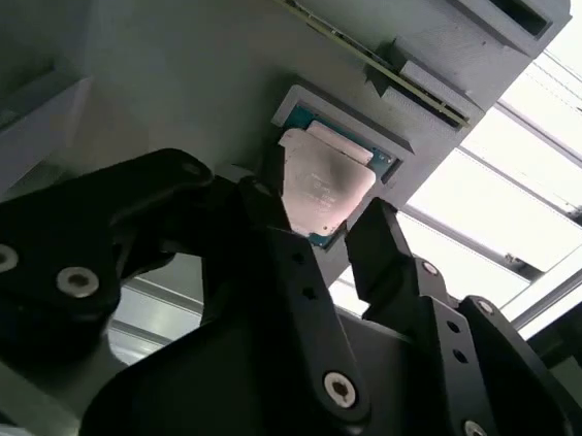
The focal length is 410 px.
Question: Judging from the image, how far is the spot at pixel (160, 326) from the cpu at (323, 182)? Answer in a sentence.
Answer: That's roughly 14.9 centimetres.

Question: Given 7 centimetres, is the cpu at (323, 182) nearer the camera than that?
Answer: No

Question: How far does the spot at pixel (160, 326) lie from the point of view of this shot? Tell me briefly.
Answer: About 25.1 centimetres.

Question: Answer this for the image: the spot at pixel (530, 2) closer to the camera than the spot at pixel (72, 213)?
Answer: No

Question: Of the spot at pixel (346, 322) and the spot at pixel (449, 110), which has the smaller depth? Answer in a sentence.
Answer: The spot at pixel (346, 322) is closer.

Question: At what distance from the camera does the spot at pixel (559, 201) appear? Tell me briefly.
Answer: Around 19.8 centimetres.

